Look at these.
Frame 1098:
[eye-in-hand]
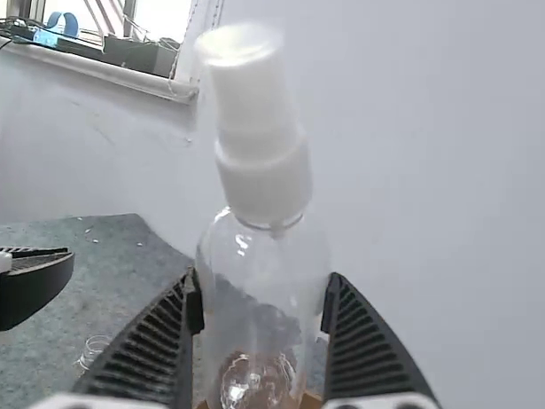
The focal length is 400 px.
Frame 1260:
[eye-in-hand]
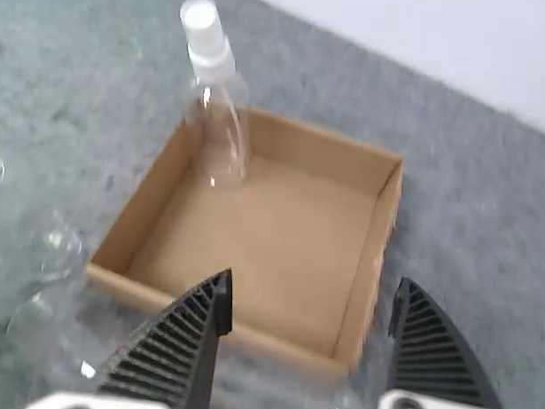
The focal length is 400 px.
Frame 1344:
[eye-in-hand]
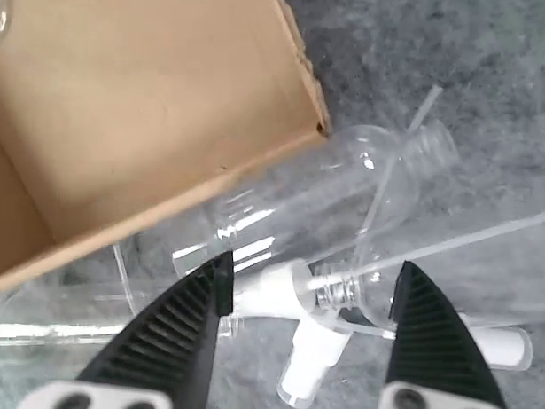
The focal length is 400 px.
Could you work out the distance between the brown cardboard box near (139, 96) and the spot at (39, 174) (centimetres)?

It comes to 8 centimetres.

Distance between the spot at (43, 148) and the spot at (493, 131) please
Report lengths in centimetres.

22 centimetres or so.

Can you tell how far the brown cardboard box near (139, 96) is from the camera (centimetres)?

I'd say 20 centimetres.

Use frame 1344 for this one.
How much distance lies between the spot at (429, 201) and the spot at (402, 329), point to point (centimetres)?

Roughly 9 centimetres in a straight line.

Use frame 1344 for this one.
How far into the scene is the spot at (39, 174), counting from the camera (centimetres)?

Close to 22 centimetres.

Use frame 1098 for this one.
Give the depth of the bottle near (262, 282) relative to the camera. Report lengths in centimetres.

Roughly 12 centimetres from the viewpoint.

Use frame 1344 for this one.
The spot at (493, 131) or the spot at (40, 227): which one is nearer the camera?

The spot at (493, 131), I think.

